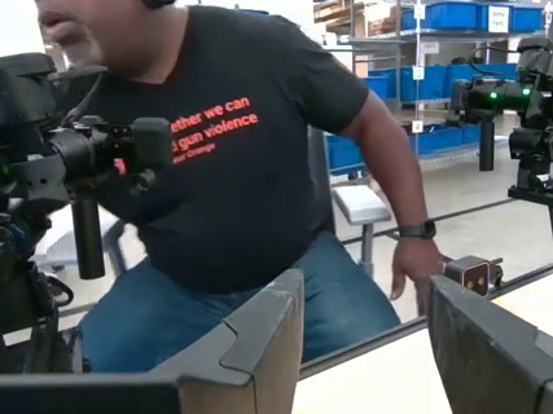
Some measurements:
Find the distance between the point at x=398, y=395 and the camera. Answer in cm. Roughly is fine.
I'd estimate 34cm.
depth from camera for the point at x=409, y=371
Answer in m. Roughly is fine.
I'd say 0.37m.
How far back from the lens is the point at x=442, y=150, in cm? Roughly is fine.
The camera is 340cm from the point at x=442, y=150.
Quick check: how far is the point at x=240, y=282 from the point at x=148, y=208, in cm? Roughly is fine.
They're about 18cm apart.
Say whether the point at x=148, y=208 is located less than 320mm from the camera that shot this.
No
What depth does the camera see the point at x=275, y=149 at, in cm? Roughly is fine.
62cm or so.
